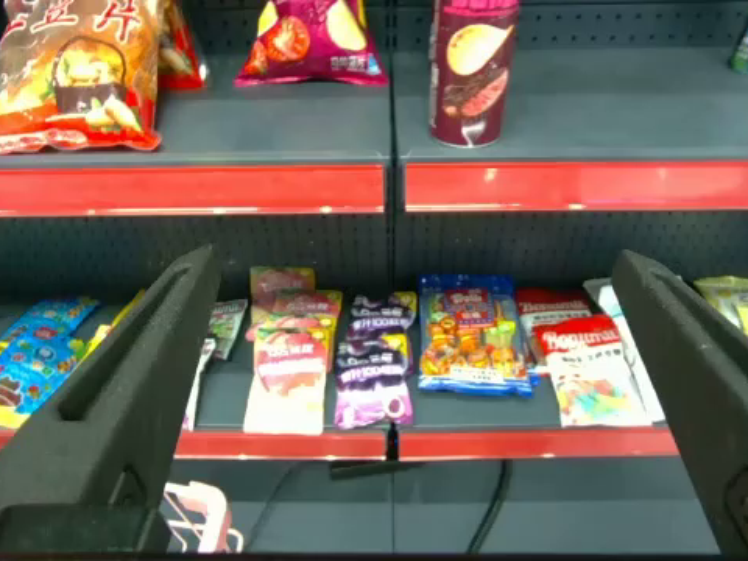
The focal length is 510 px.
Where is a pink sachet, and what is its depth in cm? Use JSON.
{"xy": [293, 366], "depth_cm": 73.4}
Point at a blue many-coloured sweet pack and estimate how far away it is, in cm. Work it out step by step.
Pixel: (472, 335)
Opposite edges: (423, 335), (519, 335)
Apparent size = 519 − 423 = 96 px
Physical size ≈ 14.8 cm
Distance from the camera = focal length × physical size / apparent size = 510 × 14.8 / 96 = 78.6 cm
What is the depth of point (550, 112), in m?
0.470
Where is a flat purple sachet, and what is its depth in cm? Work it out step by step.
Pixel: (371, 363)
Opposite edges: (335, 359), (408, 362)
Apparent size = √((408 − 335)² + (362 − 359)²) = 73 px
Physical size ≈ 11.1 cm
Distance from the camera = focal length × physical size / apparent size = 510 × 11.1 / 73 = 77.5 cm
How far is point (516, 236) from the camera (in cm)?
83.9
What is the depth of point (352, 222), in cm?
81.0
